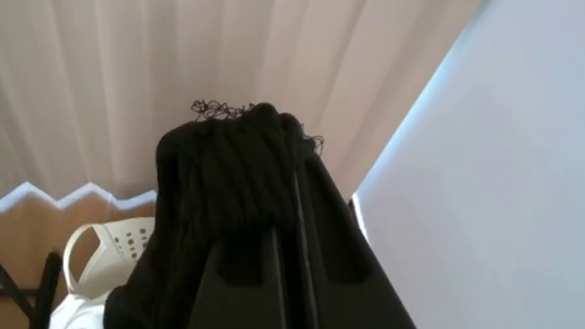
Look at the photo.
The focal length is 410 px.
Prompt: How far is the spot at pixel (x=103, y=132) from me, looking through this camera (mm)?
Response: 1089

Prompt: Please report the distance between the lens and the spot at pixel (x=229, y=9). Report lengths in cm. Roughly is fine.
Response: 85

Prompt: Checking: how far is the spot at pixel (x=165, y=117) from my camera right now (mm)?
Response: 1075

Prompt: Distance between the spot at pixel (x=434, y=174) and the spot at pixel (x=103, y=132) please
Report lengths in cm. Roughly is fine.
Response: 87

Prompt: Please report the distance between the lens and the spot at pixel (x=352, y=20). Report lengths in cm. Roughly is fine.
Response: 92

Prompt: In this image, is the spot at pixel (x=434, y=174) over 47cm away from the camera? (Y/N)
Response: Y.

